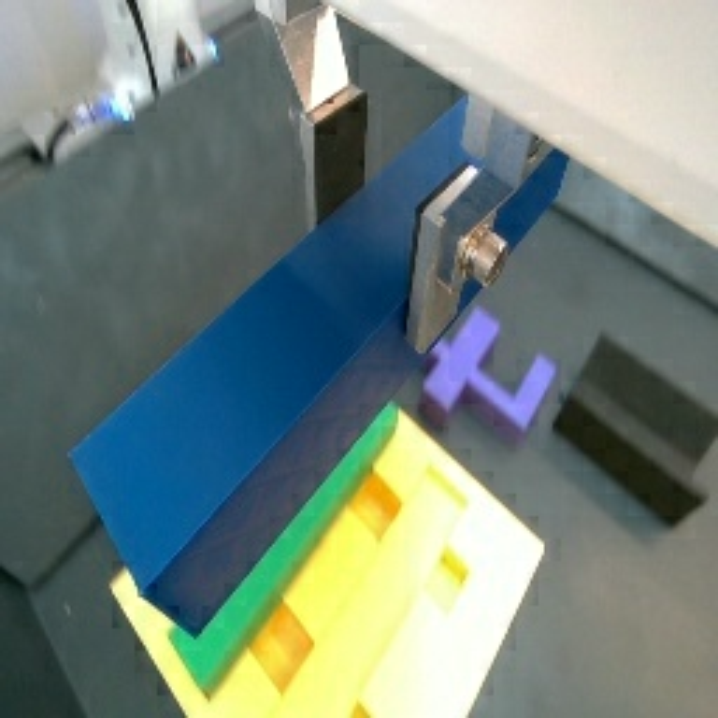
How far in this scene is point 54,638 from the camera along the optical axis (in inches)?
13.94

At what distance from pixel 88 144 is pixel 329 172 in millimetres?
322

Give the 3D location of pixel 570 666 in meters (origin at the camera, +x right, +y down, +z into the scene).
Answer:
(0.173, 0.180, 0.342)

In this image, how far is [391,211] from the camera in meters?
0.165

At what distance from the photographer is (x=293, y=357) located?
0.133 metres

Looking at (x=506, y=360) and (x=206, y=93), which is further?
(x=506, y=360)

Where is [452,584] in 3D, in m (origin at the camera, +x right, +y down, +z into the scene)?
(0.080, 0.131, 0.342)

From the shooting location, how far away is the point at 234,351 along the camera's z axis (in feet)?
0.434

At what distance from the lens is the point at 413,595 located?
32.4cm

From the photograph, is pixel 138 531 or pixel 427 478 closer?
pixel 138 531

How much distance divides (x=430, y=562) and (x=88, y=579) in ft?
0.954

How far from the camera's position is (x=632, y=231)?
53.6 cm

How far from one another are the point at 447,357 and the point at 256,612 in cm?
25.3

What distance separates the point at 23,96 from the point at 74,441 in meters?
0.524

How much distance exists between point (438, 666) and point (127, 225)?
37.3 centimetres

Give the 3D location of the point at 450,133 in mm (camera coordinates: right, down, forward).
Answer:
(43, -73, 187)

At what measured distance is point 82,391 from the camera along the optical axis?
37.8cm

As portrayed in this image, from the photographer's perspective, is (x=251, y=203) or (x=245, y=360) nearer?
(x=245, y=360)

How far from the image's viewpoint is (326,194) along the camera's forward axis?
0.519 ft

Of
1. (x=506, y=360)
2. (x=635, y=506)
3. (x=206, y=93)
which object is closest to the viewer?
(x=635, y=506)

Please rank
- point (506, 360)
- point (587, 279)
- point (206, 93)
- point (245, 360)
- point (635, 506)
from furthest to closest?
point (587, 279) > point (506, 360) > point (206, 93) > point (635, 506) > point (245, 360)

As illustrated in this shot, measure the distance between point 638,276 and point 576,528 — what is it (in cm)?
27.5

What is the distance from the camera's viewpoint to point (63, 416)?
1.212ft
